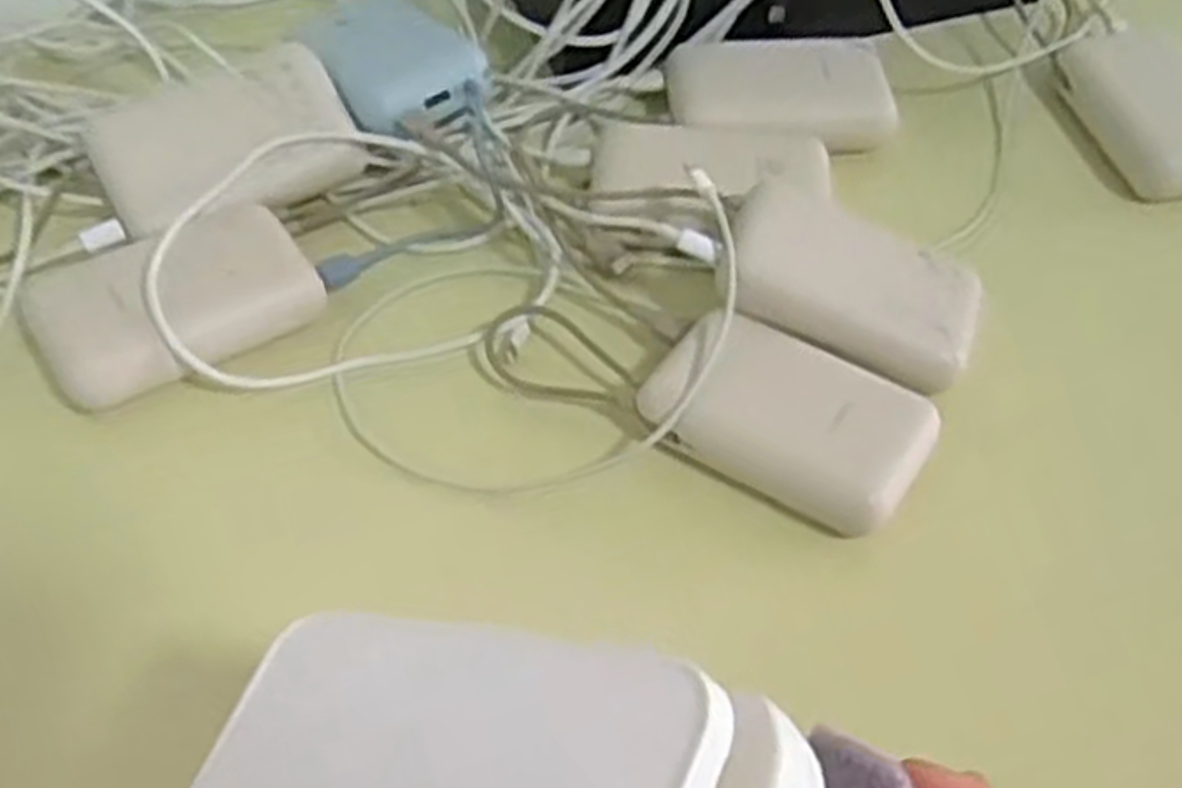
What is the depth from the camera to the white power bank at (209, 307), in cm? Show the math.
Edge pixels: (37, 360), (305, 255)
Physical size across the view: about 11.2 cm
Size in pixels = sqrt((305 - 37)^2 + (360 - 255)^2) = 288 px
Focal length: about 1160 px
Distance from the camera = focal length * physical size / size in pixels = 1160 * 11.2 / 288 = 45.1 cm
